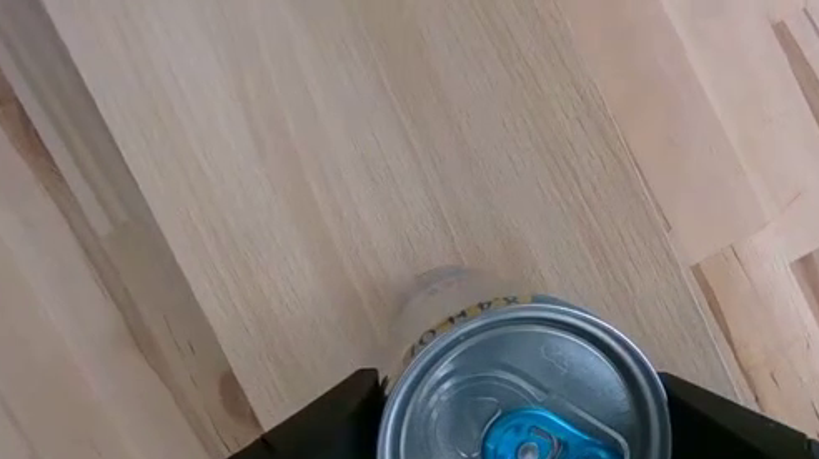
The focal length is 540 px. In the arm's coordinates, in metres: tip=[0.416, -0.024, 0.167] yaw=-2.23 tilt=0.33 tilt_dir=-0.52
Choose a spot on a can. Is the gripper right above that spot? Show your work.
Can: pixel (525, 429)
Spot straight below the gripper: (529, 391)
Error right in the image ≈ -0.001 m
Error up in the image ≈ -0.003 m
Image right, in the arm's axes = (cos(yaw), sin(yaw)) = (cos(-2.23), sin(-2.23)) = (-0.612, -0.790)
Image up, in the arm's axes = (-sin(yaw), cos(yaw)) = (0.790, -0.612)
Move = error right * image right + error up * image up = -0.001 * (-0.612, -0.790) + (-0.003) * (0.790, -0.612) = (-0.002, 0.003) m
Target = tip + move = (0.416, -0.024) + (-0.002, 0.003) = (0.414, -0.021) m
Distance to move = sqrt((-0.002)^2 + 0.003^2) = 0.004 m
Lined up (within 0.02 m)? 0.004 < 0.02, so yes
